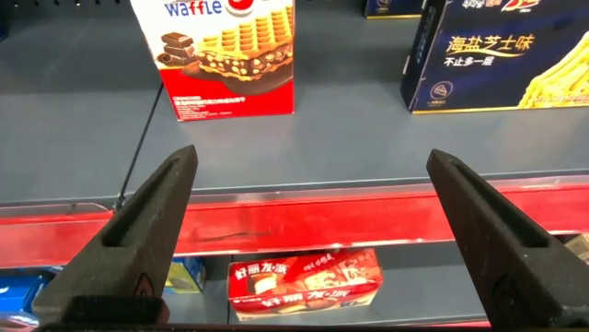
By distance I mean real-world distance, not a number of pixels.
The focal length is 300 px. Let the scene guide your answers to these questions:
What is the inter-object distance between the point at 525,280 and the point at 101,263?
3.90 inches

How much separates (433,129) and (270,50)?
144 millimetres

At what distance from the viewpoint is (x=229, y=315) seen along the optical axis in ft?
1.759

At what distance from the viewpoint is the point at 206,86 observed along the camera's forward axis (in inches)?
9.01

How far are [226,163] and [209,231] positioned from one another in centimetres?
5.0

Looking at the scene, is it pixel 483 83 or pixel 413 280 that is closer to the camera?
pixel 483 83

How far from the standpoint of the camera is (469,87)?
0.781ft

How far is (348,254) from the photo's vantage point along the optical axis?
0.488 m

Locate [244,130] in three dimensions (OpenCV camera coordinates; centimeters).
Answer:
(-4.0, -2.7, 24.7)

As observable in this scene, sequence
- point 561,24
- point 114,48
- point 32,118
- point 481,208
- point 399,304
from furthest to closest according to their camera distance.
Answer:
point 399,304, point 114,48, point 32,118, point 561,24, point 481,208

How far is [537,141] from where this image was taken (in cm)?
23.4

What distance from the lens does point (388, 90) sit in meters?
0.281

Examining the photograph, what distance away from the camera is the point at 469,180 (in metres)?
0.101

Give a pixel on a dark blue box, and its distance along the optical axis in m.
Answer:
(497, 55), 0.218 m

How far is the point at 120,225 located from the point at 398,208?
6.88 inches

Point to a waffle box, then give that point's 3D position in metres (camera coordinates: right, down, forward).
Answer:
[225, 55], at (-0.047, -0.076, 0.213)

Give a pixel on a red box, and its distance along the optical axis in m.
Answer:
(305, 281), 0.466 m

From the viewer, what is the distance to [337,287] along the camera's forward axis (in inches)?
18.20

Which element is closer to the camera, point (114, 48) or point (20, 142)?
point (20, 142)

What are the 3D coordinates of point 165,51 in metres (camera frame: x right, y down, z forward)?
(-0.087, -0.077, 0.205)
